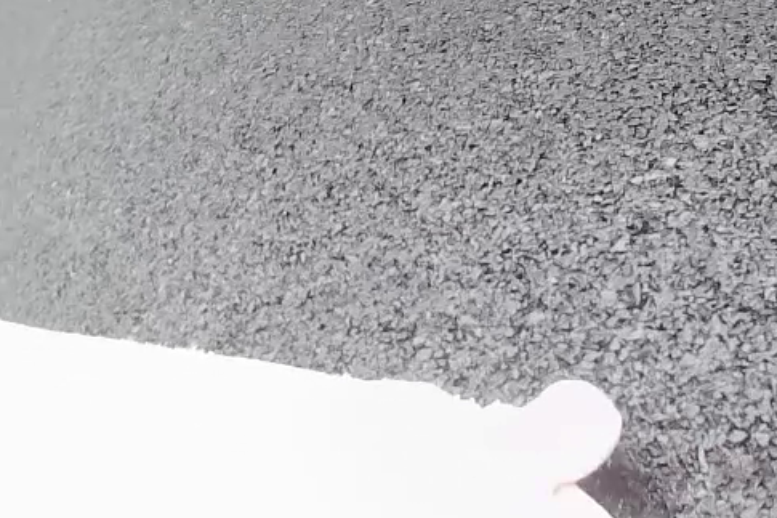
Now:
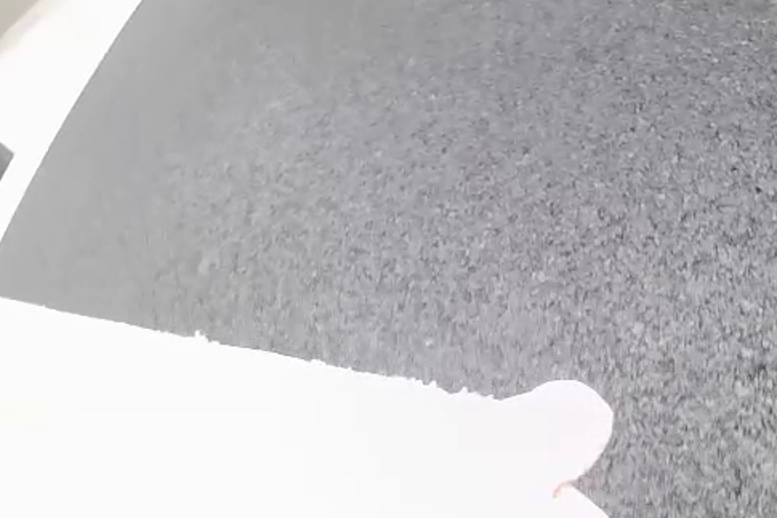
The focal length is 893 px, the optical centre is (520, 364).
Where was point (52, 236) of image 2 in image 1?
out of view
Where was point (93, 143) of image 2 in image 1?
out of view
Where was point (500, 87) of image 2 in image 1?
[136, 189]
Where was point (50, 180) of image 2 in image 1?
out of view
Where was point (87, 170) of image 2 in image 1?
out of view
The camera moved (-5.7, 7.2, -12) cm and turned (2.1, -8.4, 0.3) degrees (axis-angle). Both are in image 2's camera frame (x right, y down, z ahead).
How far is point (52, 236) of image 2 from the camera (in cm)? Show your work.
Same point in image 1: out of view, so can't triangulate
Depth by eye ~ 55.7 cm
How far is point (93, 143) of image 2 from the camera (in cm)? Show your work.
Same point in image 1: out of view, so can't triangulate
Depth by eye ~ 59.3 cm
